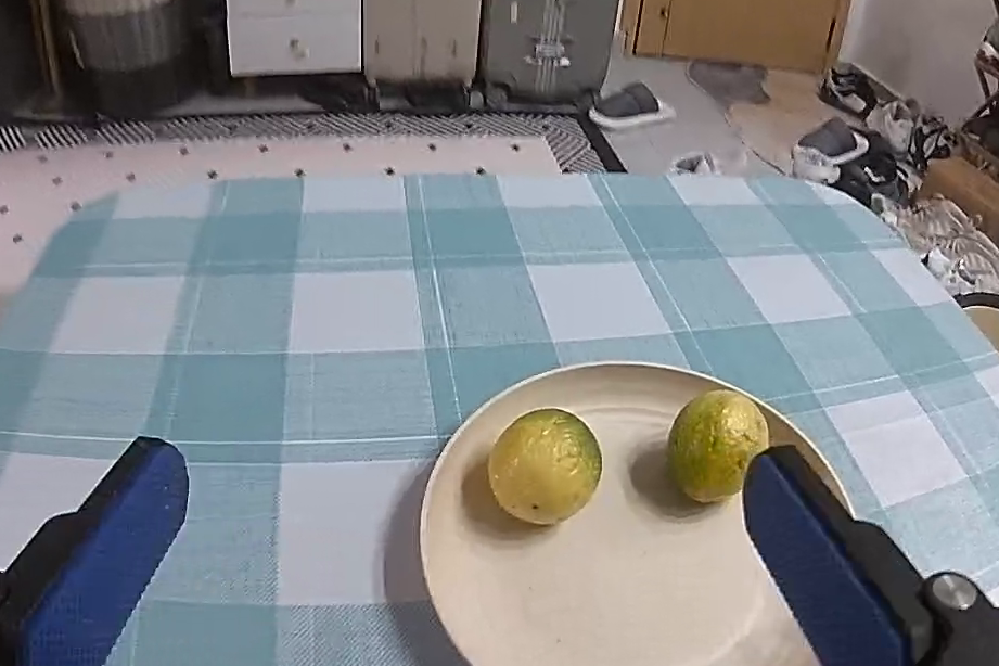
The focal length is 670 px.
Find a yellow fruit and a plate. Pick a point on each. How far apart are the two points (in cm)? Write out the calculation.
Yellow fruit: pixel (545, 464), depth ≈ 29.5 cm
Plate: pixel (635, 626), depth ≈ 27.0 cm
Difference in the image plane ≈ 8.9 cm
Depth difference = 29.5 - 27.0 = 2.5 cm
Total distance = √(difference in the image plane² + depth difference²) = √(8.9² + 2.5²) = 9.2 cm
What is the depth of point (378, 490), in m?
0.332
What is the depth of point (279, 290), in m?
0.459
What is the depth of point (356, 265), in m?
0.488
